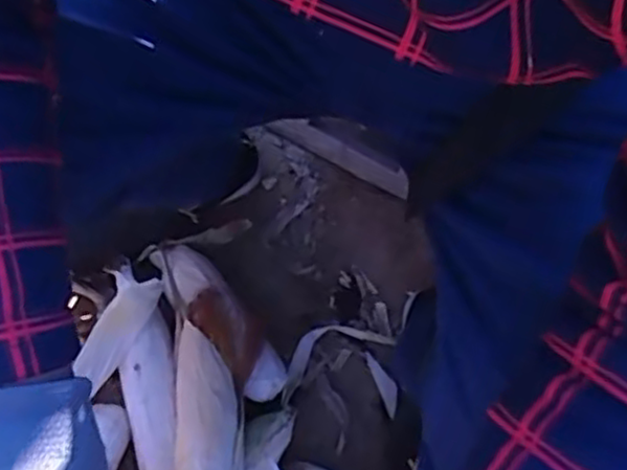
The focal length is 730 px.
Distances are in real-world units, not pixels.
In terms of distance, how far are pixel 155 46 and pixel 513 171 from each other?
220 millimetres

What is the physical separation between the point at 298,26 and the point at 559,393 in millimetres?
275

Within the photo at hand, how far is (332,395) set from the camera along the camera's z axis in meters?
0.74

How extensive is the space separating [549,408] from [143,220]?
1.469 ft

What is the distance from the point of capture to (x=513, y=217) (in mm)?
408

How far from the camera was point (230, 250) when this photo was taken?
0.78 m

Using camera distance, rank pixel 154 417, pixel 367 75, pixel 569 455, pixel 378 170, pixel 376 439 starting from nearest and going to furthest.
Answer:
pixel 569 455, pixel 367 75, pixel 154 417, pixel 376 439, pixel 378 170

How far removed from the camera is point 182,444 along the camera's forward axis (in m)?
0.63

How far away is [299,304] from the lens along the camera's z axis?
30.56 inches

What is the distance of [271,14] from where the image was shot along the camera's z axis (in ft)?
1.47

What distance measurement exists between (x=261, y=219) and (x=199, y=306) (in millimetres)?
148

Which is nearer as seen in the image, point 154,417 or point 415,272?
point 154,417

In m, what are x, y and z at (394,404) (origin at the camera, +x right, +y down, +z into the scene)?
(0.080, 0.169, 0.733)

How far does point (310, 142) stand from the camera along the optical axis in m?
0.82

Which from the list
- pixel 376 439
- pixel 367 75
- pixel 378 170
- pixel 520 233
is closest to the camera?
pixel 520 233

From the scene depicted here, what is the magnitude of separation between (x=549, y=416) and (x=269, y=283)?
52.1 centimetres

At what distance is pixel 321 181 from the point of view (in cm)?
81.4

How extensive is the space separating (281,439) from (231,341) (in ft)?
0.34

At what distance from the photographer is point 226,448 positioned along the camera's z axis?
62.5 centimetres

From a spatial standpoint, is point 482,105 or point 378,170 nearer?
point 482,105

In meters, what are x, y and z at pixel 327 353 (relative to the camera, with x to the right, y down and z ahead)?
(0.014, 0.122, 0.758)

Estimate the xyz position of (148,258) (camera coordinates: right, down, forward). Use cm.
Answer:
(-16.8, 2.3, 73.6)

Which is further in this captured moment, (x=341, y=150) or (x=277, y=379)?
(x=341, y=150)
